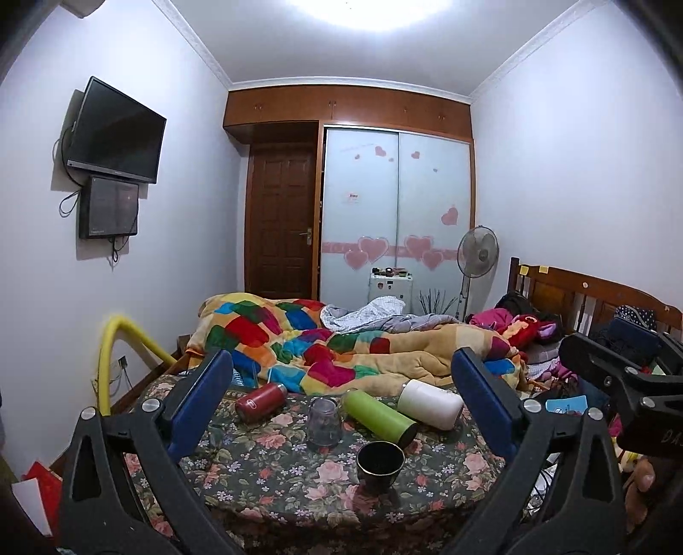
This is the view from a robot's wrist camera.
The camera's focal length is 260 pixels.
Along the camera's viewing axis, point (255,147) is 2.8 m out.
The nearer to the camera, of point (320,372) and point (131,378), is point (320,372).
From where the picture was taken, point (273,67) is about 1.8 m away.
